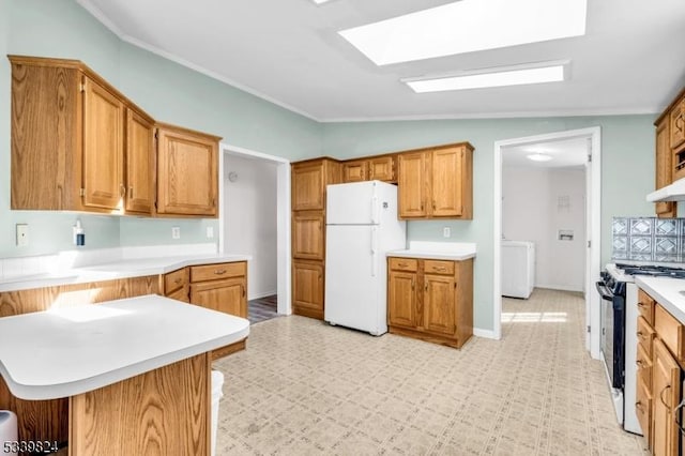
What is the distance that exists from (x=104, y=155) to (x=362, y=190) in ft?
8.06

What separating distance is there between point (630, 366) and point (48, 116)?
3586 millimetres

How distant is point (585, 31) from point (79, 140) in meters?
3.01

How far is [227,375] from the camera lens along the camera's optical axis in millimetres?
2785

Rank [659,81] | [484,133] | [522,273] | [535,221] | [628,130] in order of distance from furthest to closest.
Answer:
[535,221], [522,273], [484,133], [628,130], [659,81]

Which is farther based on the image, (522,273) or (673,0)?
(522,273)

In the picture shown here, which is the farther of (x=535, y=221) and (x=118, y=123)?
(x=535, y=221)

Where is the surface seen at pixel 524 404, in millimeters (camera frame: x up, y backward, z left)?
(-1226, -2361, -1270)

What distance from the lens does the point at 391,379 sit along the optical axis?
2.73 metres

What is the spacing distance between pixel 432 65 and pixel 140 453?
2984 millimetres

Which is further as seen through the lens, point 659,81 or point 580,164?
point 580,164

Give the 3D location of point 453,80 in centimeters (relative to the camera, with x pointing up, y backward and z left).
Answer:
(132, -304, -99)

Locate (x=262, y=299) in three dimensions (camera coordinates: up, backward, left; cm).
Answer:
(-118, -561, 132)

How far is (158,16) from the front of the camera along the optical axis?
2.51 metres

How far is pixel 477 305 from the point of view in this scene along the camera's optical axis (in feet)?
12.6

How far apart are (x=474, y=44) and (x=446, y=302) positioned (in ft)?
7.63

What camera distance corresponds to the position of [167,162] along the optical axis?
2.91 meters

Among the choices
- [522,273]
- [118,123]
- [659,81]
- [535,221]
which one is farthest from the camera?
[535,221]

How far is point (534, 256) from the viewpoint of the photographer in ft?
21.7

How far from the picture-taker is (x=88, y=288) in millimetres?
1892

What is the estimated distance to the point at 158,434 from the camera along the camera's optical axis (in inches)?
44.2

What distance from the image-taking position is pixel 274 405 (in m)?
2.33

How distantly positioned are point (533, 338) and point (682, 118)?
2422 millimetres
